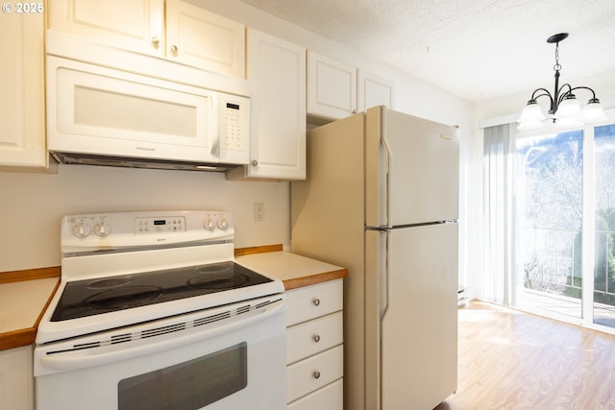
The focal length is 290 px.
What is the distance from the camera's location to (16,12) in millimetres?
1046

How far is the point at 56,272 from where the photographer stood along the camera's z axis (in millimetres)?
1390

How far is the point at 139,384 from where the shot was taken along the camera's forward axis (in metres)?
0.96

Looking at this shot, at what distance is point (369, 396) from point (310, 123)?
66.1 inches

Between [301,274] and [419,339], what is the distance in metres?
0.78

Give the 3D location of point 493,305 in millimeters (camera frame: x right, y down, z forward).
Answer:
(2236, 1213, 3527)

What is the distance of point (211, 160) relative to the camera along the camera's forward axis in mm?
1416

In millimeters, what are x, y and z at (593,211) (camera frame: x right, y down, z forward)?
(2861, 67, 2936)

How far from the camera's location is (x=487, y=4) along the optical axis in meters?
1.85

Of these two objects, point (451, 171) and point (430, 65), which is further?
point (430, 65)

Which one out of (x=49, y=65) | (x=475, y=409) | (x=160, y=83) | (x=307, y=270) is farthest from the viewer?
(x=475, y=409)

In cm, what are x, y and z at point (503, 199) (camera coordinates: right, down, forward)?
(231, -7, 347)

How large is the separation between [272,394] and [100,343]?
0.71 meters

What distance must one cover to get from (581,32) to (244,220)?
9.14 ft

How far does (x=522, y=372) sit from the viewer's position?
2.19m

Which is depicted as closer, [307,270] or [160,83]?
[160,83]

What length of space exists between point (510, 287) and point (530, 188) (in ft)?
3.85

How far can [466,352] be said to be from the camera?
2.47 meters

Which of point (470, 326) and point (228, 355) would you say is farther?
point (470, 326)

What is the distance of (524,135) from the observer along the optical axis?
134 inches

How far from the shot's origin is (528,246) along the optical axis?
3457 millimetres

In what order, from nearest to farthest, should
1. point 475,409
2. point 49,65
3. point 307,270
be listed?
point 49,65
point 307,270
point 475,409

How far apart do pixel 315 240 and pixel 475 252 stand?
2841mm
